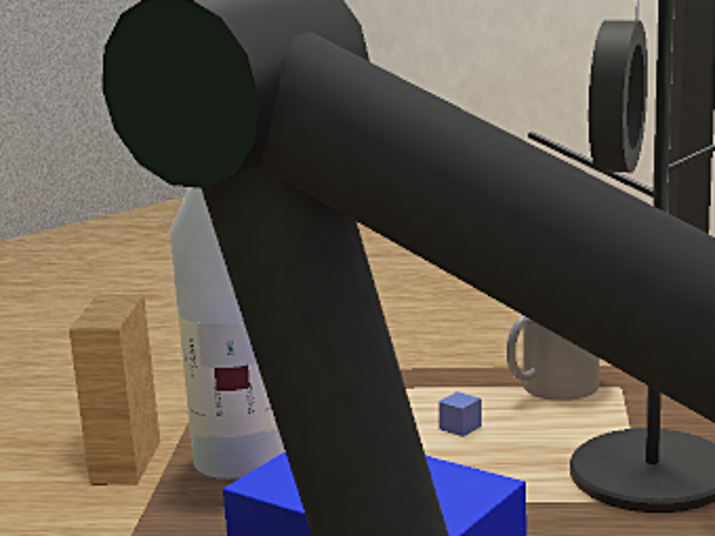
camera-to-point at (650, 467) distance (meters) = 1.20
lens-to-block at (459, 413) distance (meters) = 1.32
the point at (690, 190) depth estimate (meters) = 2.80
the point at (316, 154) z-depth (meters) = 0.69
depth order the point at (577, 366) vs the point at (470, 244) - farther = point at (577, 366)
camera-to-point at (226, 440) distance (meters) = 1.25
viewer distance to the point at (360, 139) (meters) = 0.67
